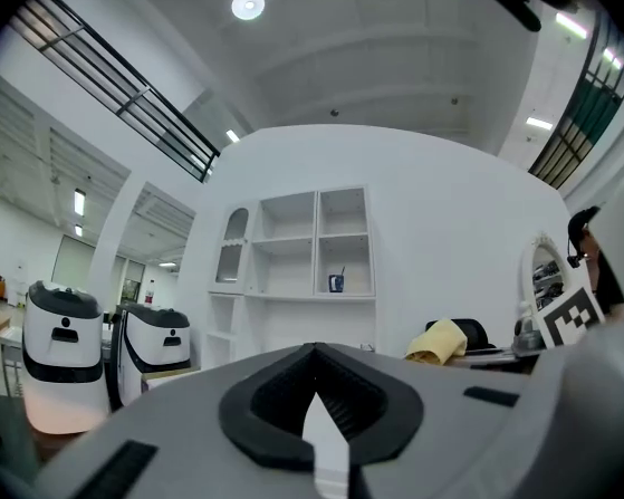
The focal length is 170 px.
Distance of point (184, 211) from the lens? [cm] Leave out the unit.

195.9

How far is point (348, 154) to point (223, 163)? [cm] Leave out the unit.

184.0

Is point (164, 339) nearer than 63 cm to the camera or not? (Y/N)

N

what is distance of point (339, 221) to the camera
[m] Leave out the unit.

1.134

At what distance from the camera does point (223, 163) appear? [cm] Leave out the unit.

216.8

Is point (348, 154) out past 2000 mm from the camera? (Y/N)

N

